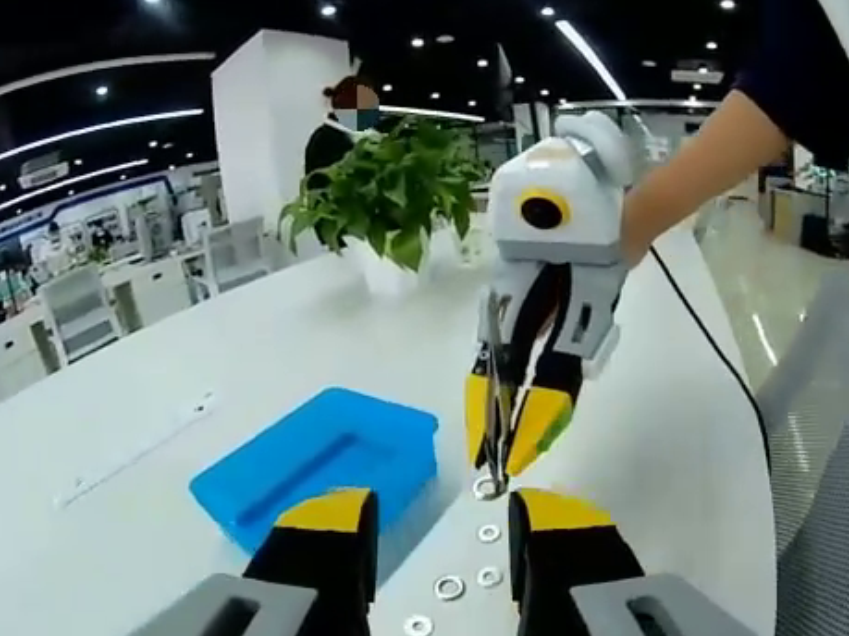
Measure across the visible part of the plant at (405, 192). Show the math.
True span ≈ 33.5 cm
Opposite edges: (333, 248), (469, 143)
Apparent span = √((469 - 333)² + (248 - 143)²) = 172 px
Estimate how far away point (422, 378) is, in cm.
45.0
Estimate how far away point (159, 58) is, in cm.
237.7
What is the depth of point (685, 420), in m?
0.30
